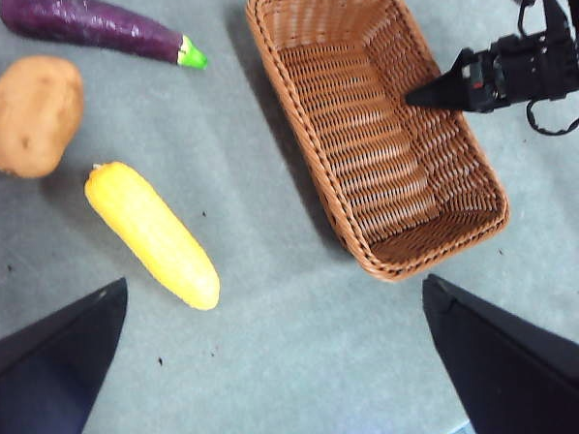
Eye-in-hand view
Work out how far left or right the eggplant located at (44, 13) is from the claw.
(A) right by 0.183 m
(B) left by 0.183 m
(B) left by 0.183 m
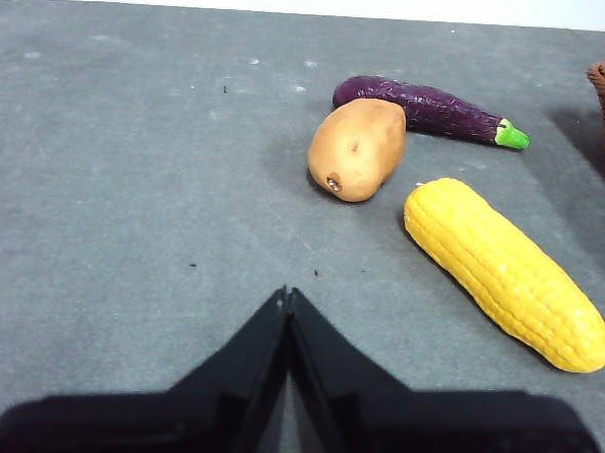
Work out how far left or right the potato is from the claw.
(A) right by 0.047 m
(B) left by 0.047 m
(A) right by 0.047 m
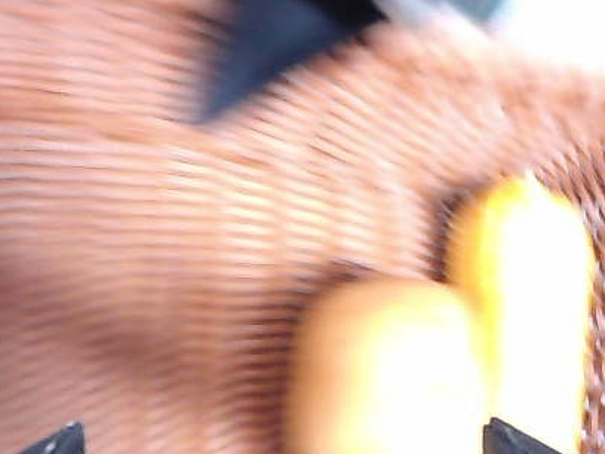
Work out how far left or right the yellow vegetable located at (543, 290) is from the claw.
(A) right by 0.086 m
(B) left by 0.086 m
(A) right by 0.086 m
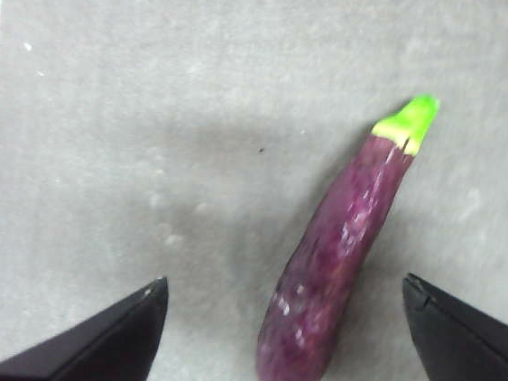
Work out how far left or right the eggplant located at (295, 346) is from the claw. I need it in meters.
Right by 0.005 m
